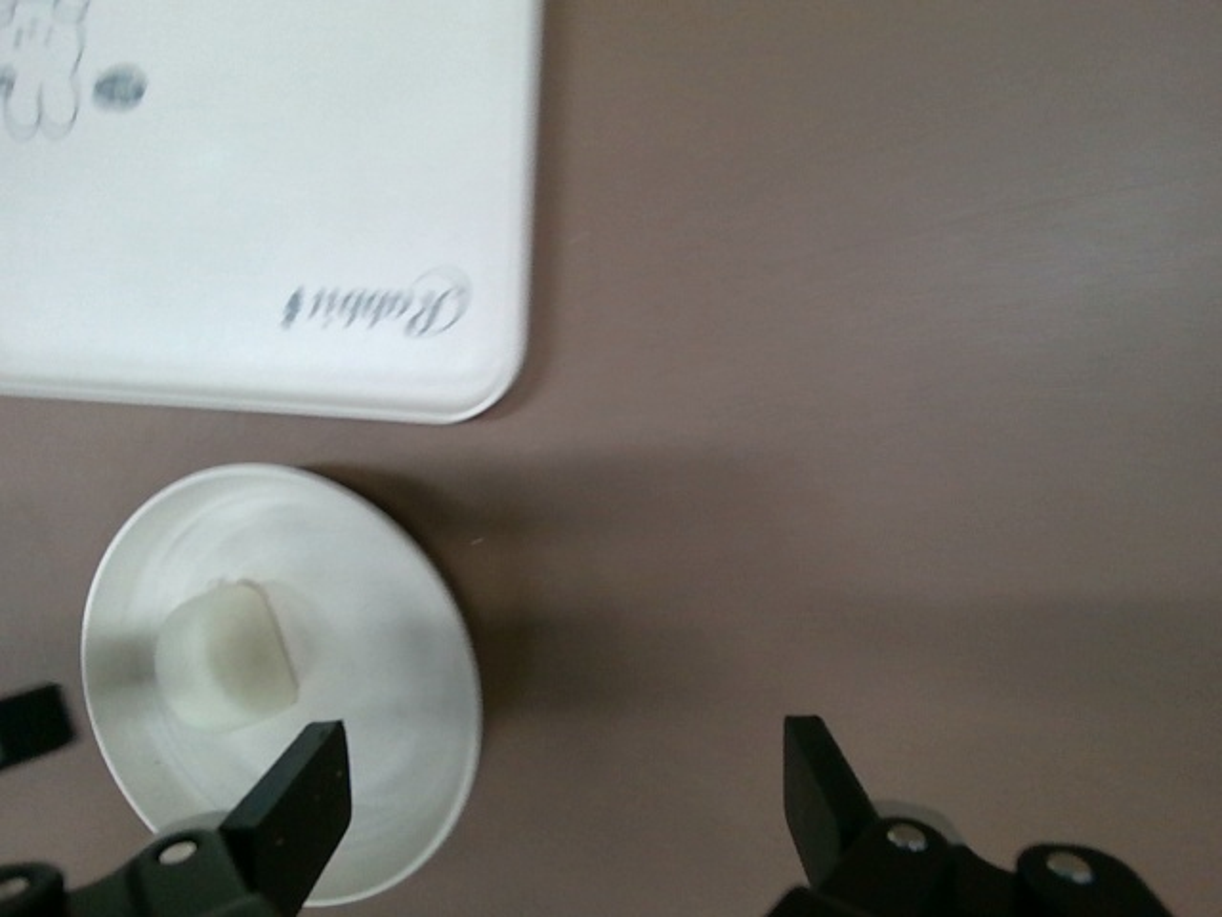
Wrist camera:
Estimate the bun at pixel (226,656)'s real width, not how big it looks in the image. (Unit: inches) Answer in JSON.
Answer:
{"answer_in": 2.3}
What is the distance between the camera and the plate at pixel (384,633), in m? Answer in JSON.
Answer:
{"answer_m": 0.313}
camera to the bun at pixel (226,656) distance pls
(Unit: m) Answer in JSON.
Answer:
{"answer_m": 0.315}
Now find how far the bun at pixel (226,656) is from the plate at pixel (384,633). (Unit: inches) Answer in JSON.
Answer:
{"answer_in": 2.8}
